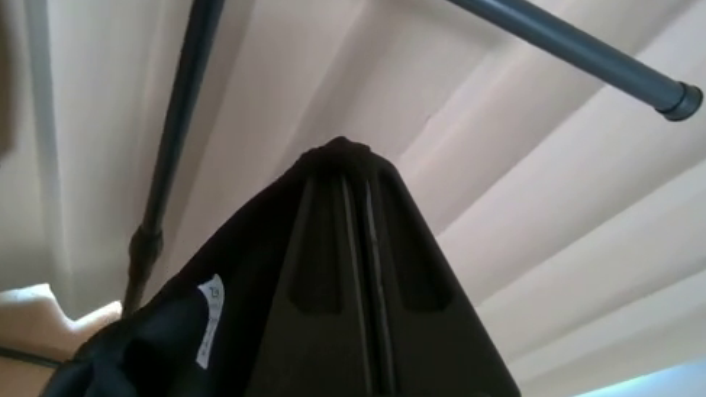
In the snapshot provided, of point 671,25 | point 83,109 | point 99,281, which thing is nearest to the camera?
point 671,25

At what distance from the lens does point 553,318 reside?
906 millimetres

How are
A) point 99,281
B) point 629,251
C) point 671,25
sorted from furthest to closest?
point 99,281, point 629,251, point 671,25

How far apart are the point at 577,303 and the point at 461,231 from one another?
301 mm

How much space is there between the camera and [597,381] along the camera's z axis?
1.10 metres

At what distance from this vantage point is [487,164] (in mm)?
617

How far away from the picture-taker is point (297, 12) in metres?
0.46

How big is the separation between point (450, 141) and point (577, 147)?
0.15 meters

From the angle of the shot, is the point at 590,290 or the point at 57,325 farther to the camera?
the point at 57,325

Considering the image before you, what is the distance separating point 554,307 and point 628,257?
7.11 inches

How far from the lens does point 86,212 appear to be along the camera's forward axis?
2.432 feet

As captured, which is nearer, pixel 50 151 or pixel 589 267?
pixel 50 151

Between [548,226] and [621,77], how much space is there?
17.62 inches

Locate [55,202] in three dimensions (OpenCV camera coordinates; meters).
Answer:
(-0.488, 0.006, 0.725)

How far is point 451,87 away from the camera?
0.53m

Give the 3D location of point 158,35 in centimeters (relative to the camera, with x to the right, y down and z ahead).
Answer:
(-20.5, -17.2, 47.1)

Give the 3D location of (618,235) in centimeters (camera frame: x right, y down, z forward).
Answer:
(38.4, 5.3, 70.7)

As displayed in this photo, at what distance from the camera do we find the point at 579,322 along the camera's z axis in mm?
910

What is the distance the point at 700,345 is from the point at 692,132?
1.959 feet

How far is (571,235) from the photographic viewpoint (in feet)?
2.35

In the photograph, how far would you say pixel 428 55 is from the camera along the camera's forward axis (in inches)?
19.66

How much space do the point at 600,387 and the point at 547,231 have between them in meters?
0.64

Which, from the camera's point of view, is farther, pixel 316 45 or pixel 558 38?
pixel 316 45
